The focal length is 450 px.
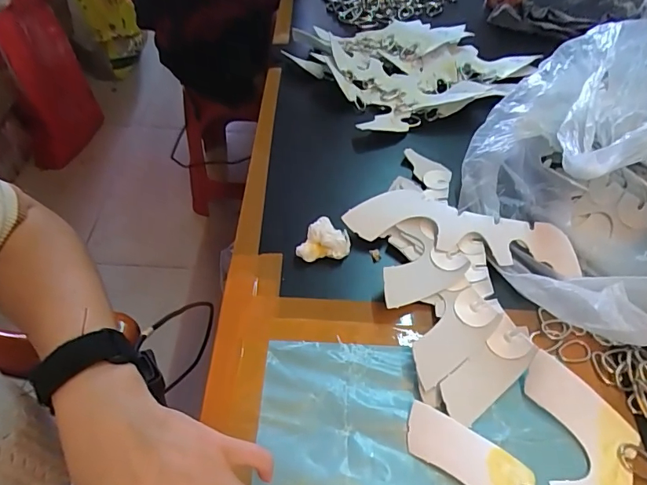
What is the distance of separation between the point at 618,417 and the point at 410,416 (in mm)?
158

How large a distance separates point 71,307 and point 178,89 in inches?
61.11

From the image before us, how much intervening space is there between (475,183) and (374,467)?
0.944 feet

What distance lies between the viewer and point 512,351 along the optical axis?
1.204 ft

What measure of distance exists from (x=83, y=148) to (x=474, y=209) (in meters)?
1.38

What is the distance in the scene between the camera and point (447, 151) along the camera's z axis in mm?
531

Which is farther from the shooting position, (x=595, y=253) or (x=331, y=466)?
(x=595, y=253)

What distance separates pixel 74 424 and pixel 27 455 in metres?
0.08

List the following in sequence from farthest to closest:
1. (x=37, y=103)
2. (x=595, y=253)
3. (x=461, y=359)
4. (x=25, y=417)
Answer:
1. (x=37, y=103)
2. (x=595, y=253)
3. (x=461, y=359)
4. (x=25, y=417)

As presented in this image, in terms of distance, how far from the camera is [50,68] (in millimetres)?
1346

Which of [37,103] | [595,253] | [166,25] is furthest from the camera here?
[37,103]

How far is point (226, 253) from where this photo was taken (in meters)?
1.03

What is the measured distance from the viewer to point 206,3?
85.3 cm

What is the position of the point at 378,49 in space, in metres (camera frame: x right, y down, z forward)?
(0.074, -0.259, 0.609)

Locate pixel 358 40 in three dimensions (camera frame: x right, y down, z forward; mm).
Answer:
(48, -278, 623)

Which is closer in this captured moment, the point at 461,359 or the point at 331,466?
the point at 331,466

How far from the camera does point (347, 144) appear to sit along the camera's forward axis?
20.74 inches

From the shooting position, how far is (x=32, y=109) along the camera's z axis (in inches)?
53.40

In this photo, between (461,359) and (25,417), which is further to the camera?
(461,359)

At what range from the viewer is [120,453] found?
255 millimetres

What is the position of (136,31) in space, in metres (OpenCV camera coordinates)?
(-0.689, -0.776, 1.669)

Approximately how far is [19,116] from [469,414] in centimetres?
150.6

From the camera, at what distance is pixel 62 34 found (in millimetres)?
1354
